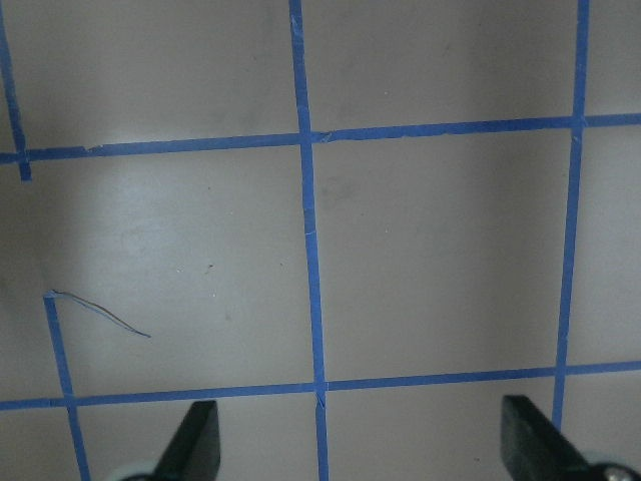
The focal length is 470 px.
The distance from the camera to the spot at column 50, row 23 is 0.38 m.
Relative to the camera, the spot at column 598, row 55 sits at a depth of 0.39 m.
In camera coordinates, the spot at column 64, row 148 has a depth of 0.40 m.
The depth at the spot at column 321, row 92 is 0.40 m.
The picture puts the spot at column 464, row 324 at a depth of 0.45 m.
